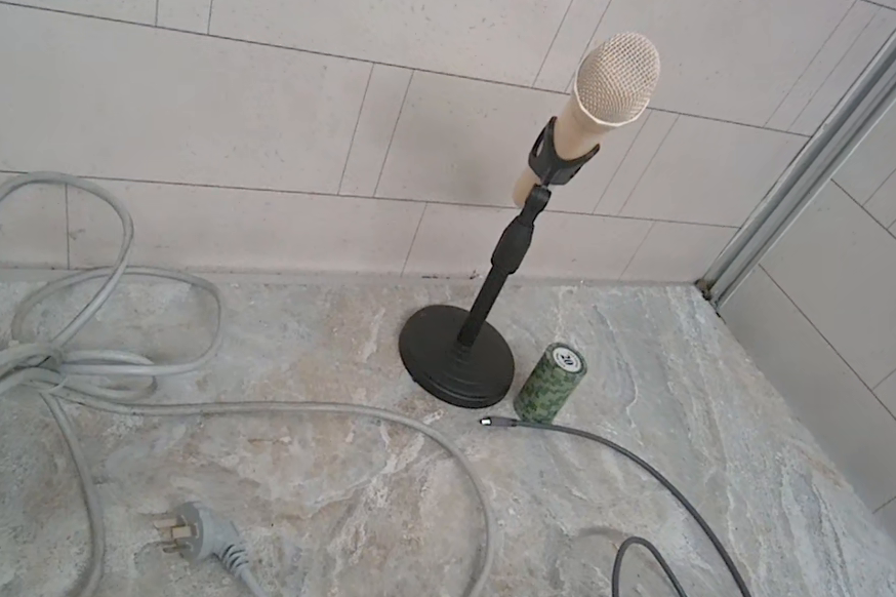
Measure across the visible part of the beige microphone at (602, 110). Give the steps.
Real size: about 8.8 cm
Edge pixels: (583, 155), (636, 33)
Size in pixels = sqrt((636 - 583)^2 + (155 - 33)^2) = 133 px
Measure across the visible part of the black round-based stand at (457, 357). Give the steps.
Real size: about 11.0 cm
Edge pixels: (404, 324), (509, 390)
Size in pixels = sqrt((509 - 404)^2 + (390 - 324)^2) = 124 px
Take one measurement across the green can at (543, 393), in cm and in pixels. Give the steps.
Real size: about 7.4 cm
Edge pixels: (526, 421), (572, 349)
Size in pixels = sqrt((572 - 526)^2 + (421 - 349)^2) = 85 px
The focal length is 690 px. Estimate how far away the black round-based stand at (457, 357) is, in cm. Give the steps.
Depth = focal length * real size / size in pixels = 690 * 11.0 / 124 = 61.2 cm
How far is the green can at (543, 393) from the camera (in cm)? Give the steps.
Depth = focal length * real size / size in pixels = 690 * 7.4 / 85 = 60.1 cm
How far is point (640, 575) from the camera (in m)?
0.547
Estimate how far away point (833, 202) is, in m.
0.784
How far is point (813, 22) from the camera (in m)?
0.648
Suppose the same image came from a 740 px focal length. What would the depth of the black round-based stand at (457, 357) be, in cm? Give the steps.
Depth = focal length * real size / size in pixels = 740 * 11.0 / 124 = 65.6 cm
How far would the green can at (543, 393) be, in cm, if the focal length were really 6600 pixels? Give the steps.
Depth = focal length * real size / size in pixels = 6600 * 7.4 / 85 = 574.6 cm
